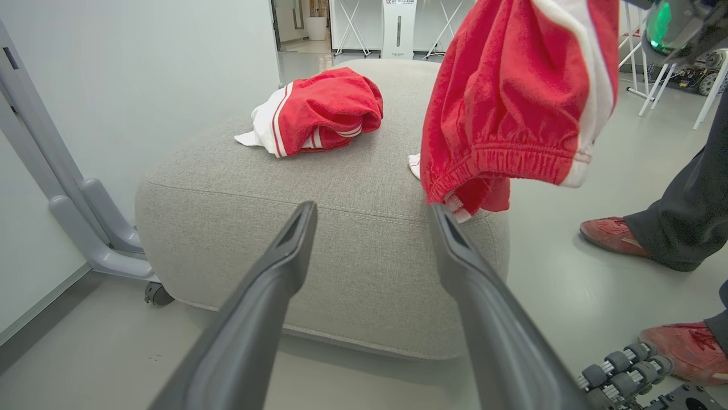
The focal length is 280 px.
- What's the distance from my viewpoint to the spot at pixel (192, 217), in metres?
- Somewhere near 0.361 m.
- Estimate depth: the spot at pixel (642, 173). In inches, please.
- The spot at pixel (642, 173) sits about 42.6 in away.
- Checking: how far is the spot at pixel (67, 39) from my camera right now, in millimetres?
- Depth: 489 mm.
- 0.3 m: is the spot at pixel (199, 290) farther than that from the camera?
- Yep
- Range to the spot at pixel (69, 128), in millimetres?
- The spot at pixel (69, 128) sits about 514 mm away.
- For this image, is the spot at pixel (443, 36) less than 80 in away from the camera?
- Nope
